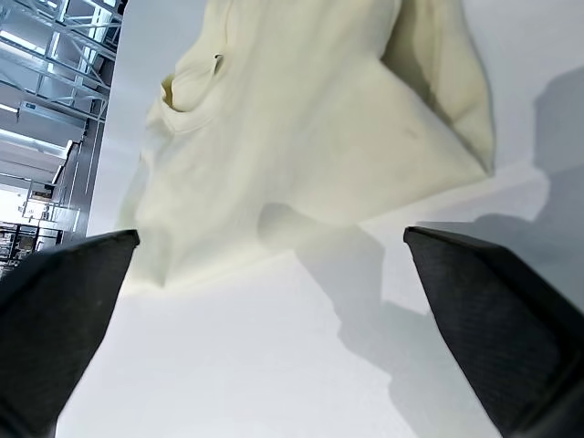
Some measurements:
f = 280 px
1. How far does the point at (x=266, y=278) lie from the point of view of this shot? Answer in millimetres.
~158 mm
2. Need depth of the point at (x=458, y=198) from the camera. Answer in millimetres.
~95 mm
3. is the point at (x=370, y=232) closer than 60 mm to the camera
no
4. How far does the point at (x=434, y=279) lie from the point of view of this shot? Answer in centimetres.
~8.3 cm
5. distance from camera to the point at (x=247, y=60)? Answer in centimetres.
~22.2 cm
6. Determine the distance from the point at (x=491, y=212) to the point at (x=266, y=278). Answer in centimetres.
~10.9 cm
